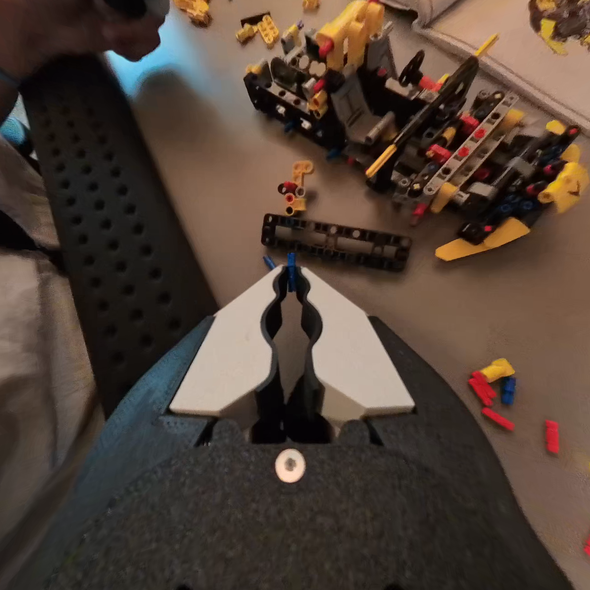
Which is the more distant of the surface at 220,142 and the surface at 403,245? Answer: Seen from the camera, of the surface at 220,142 and the surface at 403,245 the further one is the surface at 220,142.
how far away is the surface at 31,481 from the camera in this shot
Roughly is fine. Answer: The range from the camera to the surface at 31,481 is 17 centimeters.
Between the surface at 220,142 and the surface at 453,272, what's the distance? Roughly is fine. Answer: Going straight from the surface at 220,142 to the surface at 453,272 covers 22 centimeters.
